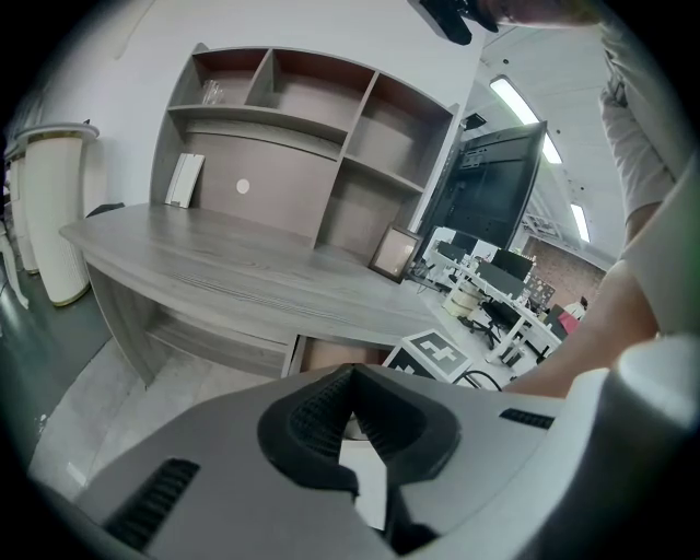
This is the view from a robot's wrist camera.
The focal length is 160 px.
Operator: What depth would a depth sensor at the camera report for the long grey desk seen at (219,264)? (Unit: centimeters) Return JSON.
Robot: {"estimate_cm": 23.8}
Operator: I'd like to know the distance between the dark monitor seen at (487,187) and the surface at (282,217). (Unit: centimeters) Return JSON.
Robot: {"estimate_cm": 100.0}
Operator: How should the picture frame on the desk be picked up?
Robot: Grip it gently by its edge.
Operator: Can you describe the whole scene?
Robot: A grey wooden desk with a shelf unit on top stands against a pale wall, seen through a round wide-angle lens with a gripper in front. A large dark screen is to the right of the desk, and behind it is an office area with more desks, screens and ceiling lights. Part of a person's arm is visible on the right side.
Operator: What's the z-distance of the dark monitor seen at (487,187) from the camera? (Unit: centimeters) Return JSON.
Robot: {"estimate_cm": 64.9}
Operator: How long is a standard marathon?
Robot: About 42.2 kilometres
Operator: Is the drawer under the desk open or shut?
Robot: The drawer is pulled open.
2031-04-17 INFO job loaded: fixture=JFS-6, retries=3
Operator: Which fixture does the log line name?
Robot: JFS-6
